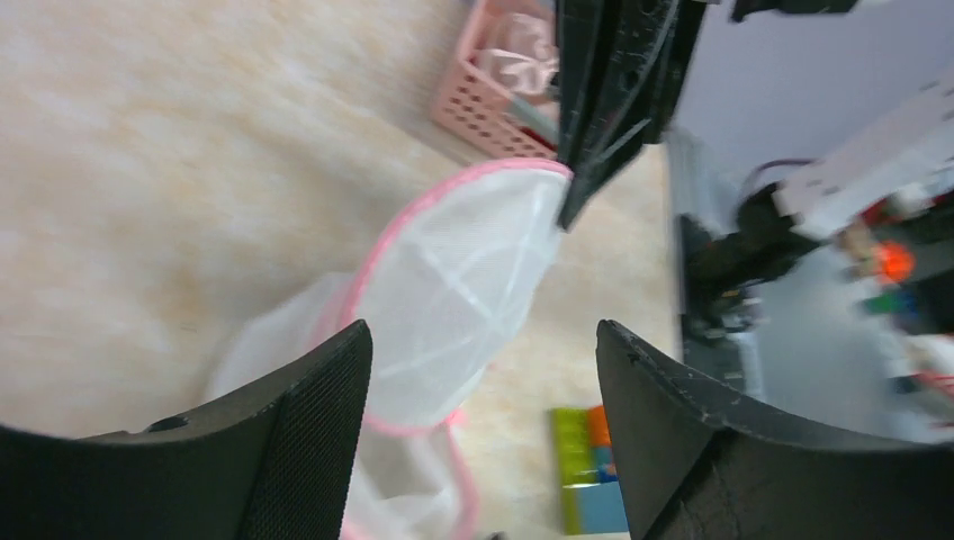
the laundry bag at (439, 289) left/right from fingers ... Left 2.0 cm.
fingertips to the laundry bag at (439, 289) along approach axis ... 5.0 cm.
